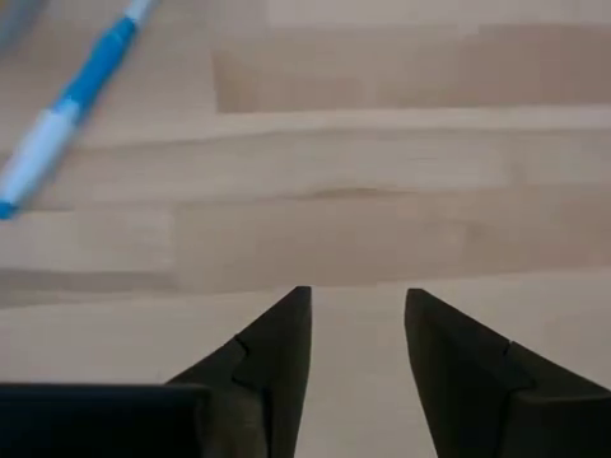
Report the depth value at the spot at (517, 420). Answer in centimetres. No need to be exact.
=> 5 cm
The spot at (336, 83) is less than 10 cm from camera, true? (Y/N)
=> N
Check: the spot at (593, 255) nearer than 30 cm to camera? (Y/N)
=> Y
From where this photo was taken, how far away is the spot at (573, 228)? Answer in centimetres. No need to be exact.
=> 23 cm
